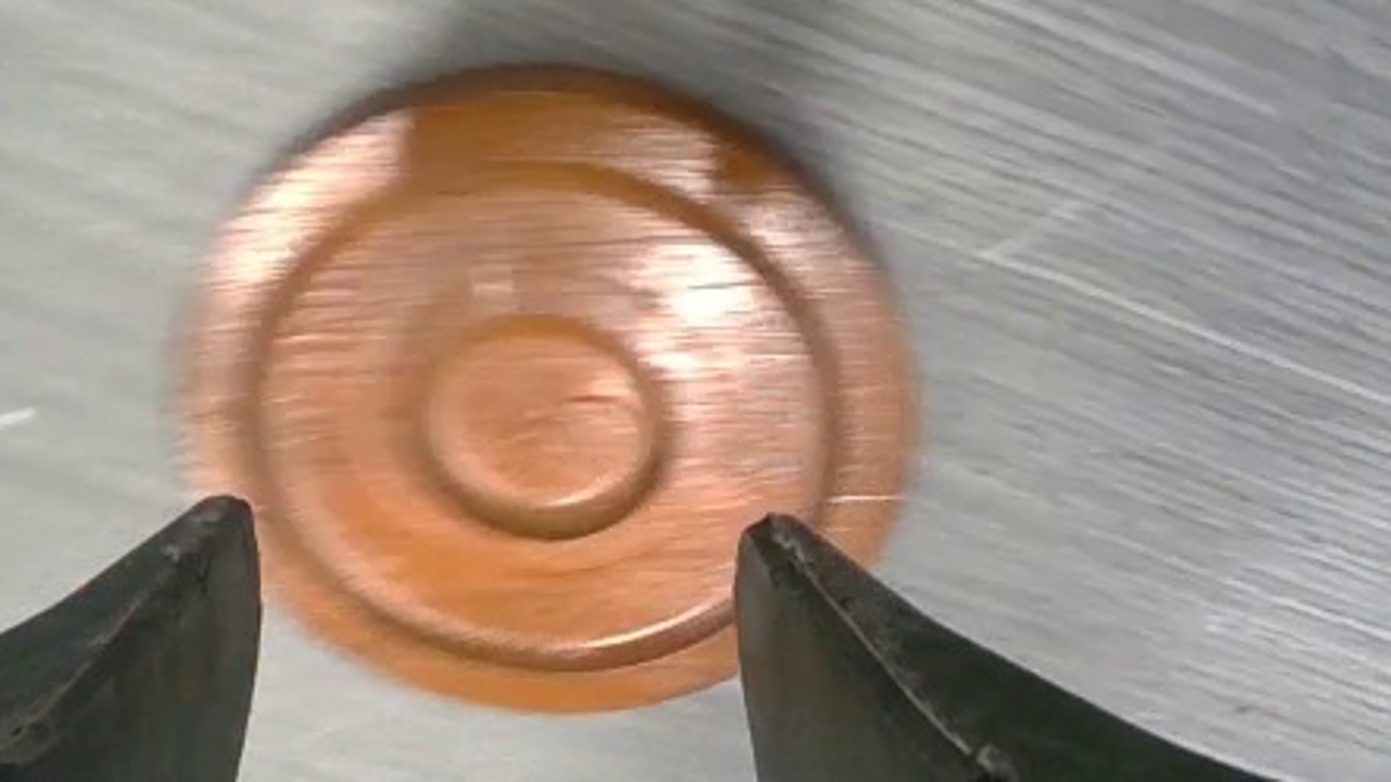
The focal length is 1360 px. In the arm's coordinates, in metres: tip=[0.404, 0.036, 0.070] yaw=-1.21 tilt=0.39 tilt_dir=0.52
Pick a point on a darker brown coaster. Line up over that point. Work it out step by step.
Darker brown coaster: at (551, 347)
Where the gripper would land: (522, 320)
Offset right in the picture ~ 0.005 m
Offset up in the picture ~ -0.004 m
Picture right, in the arm's axes = (cos(yaw), sin(yaw)) = (cos(-1.21), sin(-1.21)) = (0.353, -0.936)
Picture up, in the arm's axes = (-sin(yaw), cos(yaw)) = (0.936, 0.353)
Move = offset right * picture right + offset up * picture up = 0.005 * (0.353, -0.936) + (-0.004) * (0.936, 0.353) = (-0.002, -0.006) m
Target = tip + move = (0.404, 0.036) + (-0.002, -0.006) = (0.402, 0.030) m
Length of the move = sqrt((-0.002)**2 + (-0.006)**2) = 0.006 m
Lined up before the move (within 0.02 m)? 0.006 < 0.02, so yes
